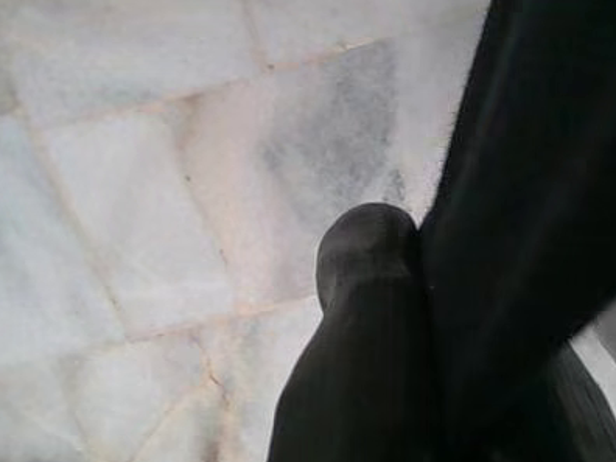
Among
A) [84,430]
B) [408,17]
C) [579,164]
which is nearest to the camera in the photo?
[579,164]

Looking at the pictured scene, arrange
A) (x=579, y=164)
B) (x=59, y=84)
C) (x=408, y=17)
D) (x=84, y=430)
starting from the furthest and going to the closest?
(x=84, y=430) → (x=59, y=84) → (x=408, y=17) → (x=579, y=164)

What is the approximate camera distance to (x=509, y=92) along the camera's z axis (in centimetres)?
7.1

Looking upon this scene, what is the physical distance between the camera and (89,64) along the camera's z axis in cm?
66.8

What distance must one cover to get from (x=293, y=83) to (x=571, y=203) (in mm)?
585

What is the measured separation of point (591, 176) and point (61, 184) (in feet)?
2.343

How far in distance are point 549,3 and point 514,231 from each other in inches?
1.04

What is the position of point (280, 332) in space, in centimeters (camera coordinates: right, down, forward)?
(-2.9, 11.4, 71.5)

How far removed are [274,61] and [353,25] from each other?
8.8cm

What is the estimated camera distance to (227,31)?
24.90 inches

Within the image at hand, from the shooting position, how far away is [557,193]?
0.225 feet

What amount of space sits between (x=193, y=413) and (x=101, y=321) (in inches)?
6.01

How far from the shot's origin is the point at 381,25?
0.600 m

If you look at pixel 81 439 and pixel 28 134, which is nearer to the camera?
pixel 28 134

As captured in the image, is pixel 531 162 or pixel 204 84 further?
pixel 204 84

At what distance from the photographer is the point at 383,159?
0.633 meters

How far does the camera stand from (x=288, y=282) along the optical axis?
696 mm

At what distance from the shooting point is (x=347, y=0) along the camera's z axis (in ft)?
1.971

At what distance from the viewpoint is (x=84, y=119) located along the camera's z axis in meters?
0.686

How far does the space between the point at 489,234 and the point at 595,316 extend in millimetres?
17

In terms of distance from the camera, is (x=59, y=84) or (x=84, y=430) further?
(x=84, y=430)

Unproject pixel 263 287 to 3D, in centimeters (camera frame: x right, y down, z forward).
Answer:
(-4.7, 6.2, 70.3)

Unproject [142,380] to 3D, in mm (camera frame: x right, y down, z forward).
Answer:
(-194, 177, 768)
